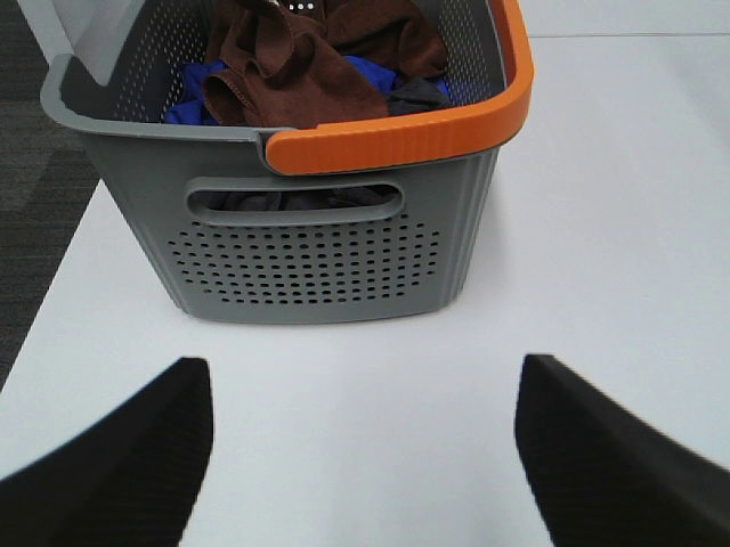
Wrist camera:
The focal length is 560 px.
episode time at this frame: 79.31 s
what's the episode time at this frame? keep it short 79.31 s
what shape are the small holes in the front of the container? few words small rounded ovals
The grey basket @ (309, 263) is it farther from camera than the cloth @ (187, 103)? (Y/N) N
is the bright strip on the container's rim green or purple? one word Orange
What depth does the camera see the towel @ (309, 67) at? Reply in plain English. The distance from the camera to the towel @ (309, 67) is 44.2 cm.
The surface at (156, 458) — depth? Reply in plain English. Measured from the camera, the surface at (156, 458) is 9.1 cm away.
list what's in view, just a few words basket, cloths, white surface, two black gripper fingers
Tell me the distance between the grey basket @ (309, 263) and the surface at (272, 161). Reply in plain English. Going straight from the grey basket @ (309, 263) to the surface at (272, 161) covers 9.7 cm.
